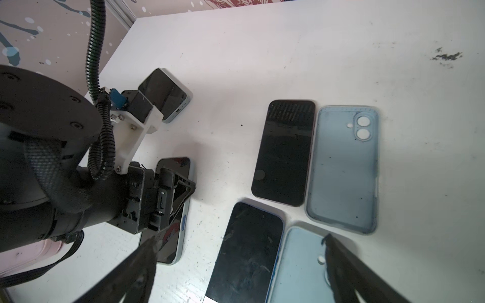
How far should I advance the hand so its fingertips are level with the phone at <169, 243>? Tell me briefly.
Roughly 10.1 cm ahead of the tips.
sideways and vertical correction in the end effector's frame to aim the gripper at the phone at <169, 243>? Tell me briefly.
It's 10.6 cm left and 13.6 cm down.
